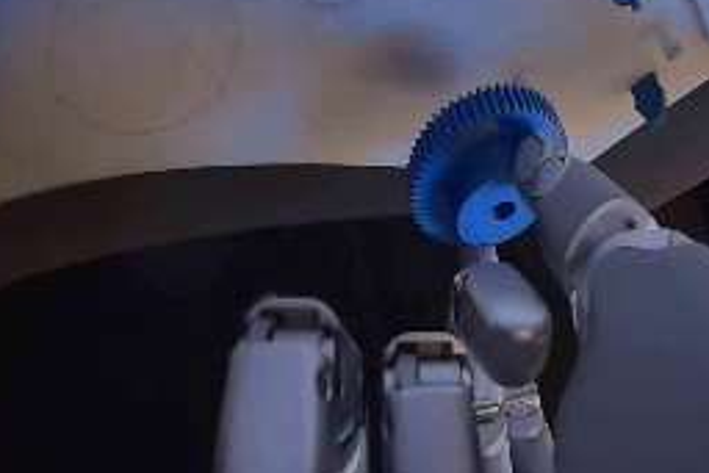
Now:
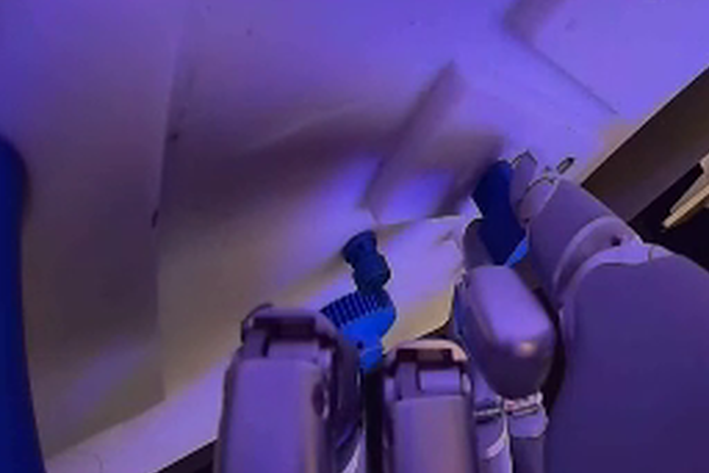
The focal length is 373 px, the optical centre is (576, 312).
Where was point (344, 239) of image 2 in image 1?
out of view
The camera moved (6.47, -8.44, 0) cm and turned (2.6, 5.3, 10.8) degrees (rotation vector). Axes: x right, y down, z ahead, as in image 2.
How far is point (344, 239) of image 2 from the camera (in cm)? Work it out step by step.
In image 1: out of view, so can't triangulate
Depth ~ 11.3 cm
